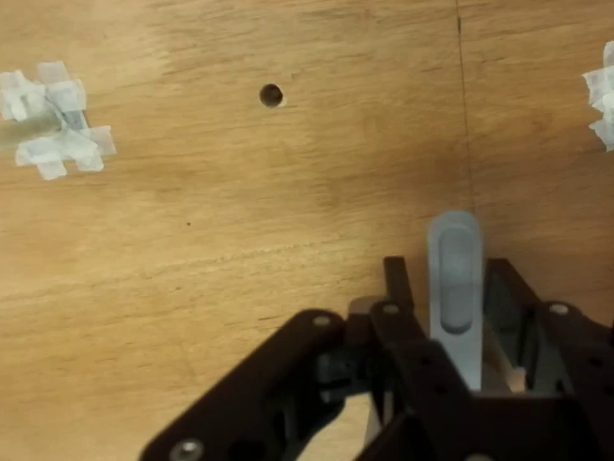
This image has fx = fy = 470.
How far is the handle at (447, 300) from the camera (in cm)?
16.5
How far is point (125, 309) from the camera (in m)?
0.248
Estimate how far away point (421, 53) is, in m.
0.191
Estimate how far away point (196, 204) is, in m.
0.222
